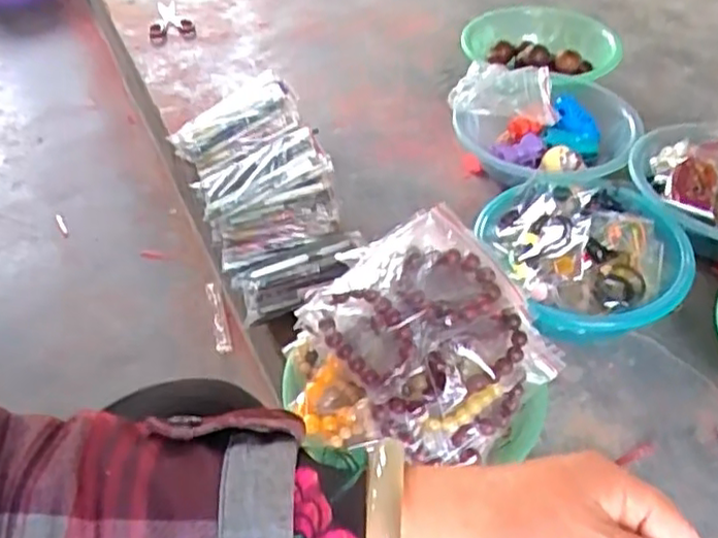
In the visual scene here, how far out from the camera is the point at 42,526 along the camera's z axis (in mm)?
273

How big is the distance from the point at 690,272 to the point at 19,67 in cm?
168.5

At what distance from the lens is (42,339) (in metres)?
1.09

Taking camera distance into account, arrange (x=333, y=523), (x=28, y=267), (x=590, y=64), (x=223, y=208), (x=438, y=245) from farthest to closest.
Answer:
(x=28, y=267), (x=590, y=64), (x=223, y=208), (x=438, y=245), (x=333, y=523)

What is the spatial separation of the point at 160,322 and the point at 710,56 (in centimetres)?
96.7

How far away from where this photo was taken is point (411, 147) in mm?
1080

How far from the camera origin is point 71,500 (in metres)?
0.28

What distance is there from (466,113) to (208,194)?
34.8cm

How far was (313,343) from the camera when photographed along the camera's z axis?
647mm

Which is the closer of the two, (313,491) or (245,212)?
(313,491)

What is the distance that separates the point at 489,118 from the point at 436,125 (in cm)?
16.3

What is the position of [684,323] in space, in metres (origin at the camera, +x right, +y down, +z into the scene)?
(0.356, 0.059, 0.769)

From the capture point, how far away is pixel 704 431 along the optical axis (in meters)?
0.67

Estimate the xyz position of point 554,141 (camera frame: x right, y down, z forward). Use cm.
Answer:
(25.9, -16.9, 93.2)

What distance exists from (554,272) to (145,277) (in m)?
0.71

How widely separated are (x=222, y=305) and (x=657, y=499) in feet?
2.80

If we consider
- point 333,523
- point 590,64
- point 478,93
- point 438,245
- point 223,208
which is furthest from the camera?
point 590,64

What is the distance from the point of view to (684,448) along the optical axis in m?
0.66

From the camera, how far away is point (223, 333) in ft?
3.35

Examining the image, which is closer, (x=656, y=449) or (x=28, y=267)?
(x=656, y=449)

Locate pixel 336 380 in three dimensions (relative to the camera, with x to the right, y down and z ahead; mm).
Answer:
(-20, 100, 626)

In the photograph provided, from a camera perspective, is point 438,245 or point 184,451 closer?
point 184,451

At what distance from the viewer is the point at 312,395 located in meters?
0.63
